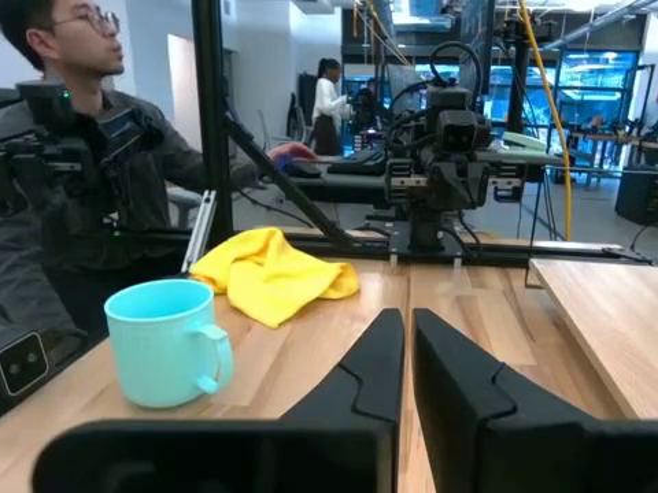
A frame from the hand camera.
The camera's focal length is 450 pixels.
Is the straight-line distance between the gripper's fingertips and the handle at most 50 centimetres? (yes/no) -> yes
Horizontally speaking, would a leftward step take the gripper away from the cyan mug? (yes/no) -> no
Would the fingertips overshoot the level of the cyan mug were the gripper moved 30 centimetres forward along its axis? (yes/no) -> yes
